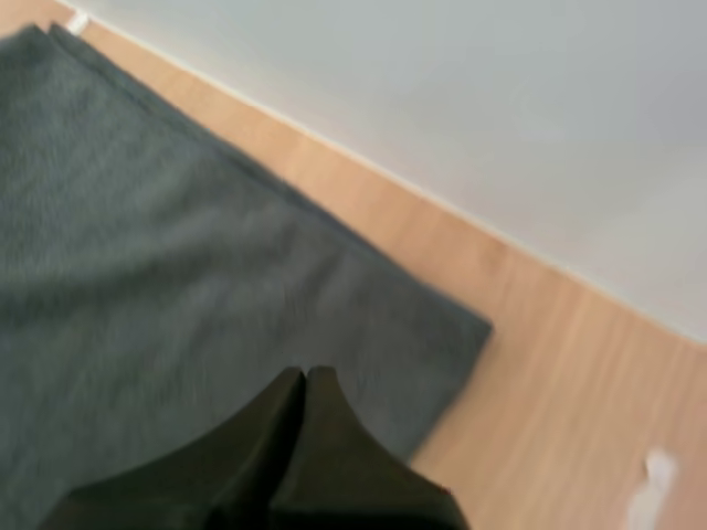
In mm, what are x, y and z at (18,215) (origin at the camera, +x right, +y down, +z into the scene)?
(-203, -31, 254)

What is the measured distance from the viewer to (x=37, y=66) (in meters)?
0.292

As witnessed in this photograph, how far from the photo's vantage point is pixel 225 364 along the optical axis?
0.215m

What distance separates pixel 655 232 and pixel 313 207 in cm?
16.6

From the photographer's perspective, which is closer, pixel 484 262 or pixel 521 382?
pixel 521 382

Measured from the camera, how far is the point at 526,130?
0.583 ft

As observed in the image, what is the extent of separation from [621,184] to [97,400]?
262 millimetres

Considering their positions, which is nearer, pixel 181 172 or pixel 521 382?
pixel 521 382

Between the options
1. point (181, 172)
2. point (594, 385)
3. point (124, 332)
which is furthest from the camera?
point (181, 172)

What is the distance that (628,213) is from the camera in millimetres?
181

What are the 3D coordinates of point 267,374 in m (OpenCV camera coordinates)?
(-0.045, 0.053, 0.212)

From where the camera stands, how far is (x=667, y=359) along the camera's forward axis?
20.2 centimetres

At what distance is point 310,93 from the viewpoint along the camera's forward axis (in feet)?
0.793

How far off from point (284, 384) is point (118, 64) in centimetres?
29.0

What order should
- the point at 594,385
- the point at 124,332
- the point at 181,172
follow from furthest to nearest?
the point at 181,172 > the point at 124,332 > the point at 594,385

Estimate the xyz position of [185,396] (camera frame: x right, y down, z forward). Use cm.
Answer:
(-8.6, 6.4, 21.2)

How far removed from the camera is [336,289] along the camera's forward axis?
0.743 feet

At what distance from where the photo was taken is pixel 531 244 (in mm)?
226

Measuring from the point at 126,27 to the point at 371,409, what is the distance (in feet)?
1.009

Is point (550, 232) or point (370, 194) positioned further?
point (370, 194)

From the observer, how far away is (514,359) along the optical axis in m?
0.209

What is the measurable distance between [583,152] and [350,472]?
16.1 centimetres

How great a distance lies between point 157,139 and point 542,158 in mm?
221
